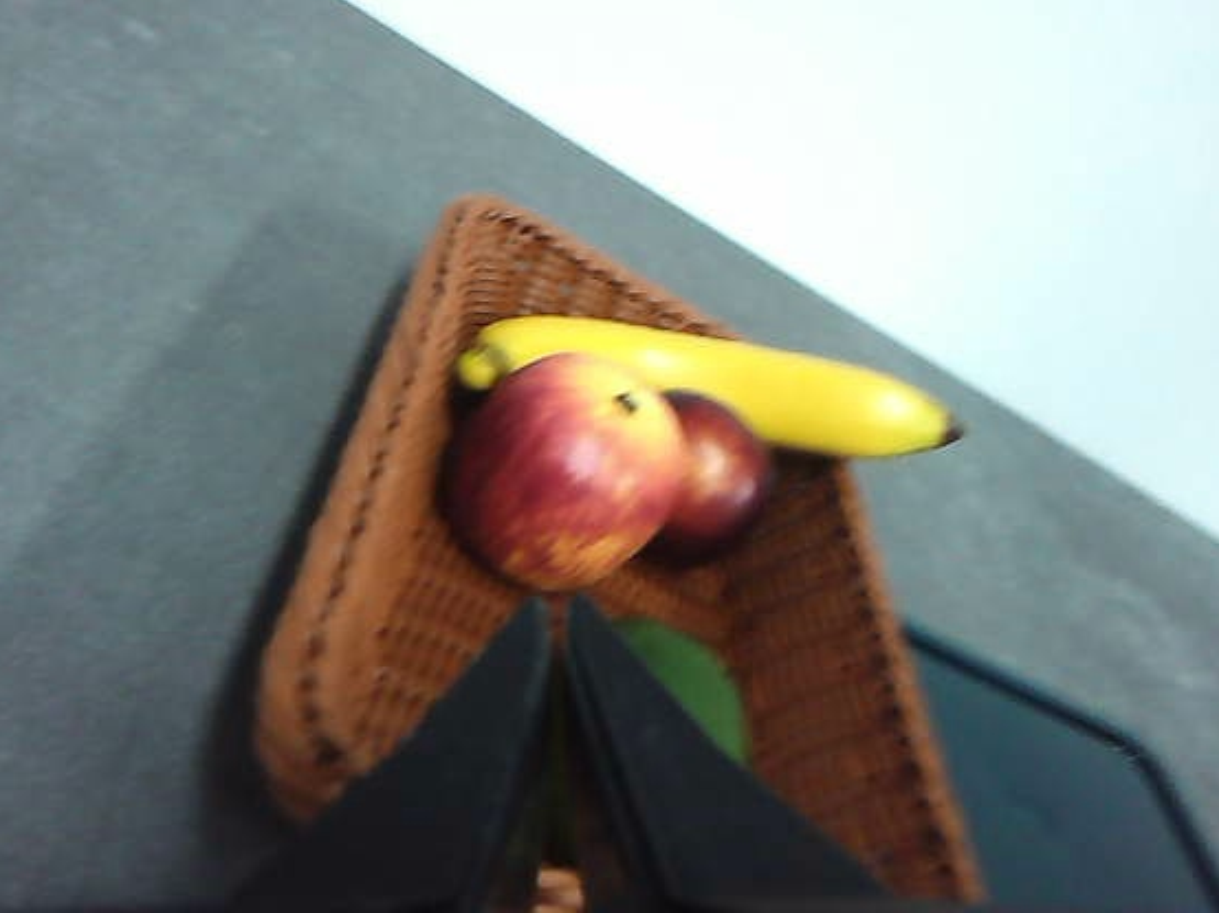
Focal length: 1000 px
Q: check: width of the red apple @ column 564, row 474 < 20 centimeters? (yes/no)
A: yes
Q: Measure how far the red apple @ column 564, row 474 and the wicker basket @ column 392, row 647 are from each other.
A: The wicker basket @ column 392, row 647 lies at a distance from the red apple @ column 564, row 474 of about 6.9 centimeters.
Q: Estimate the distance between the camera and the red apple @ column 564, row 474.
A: From the viewpoint of this photo, the red apple @ column 564, row 474 is 29.4 centimeters away.
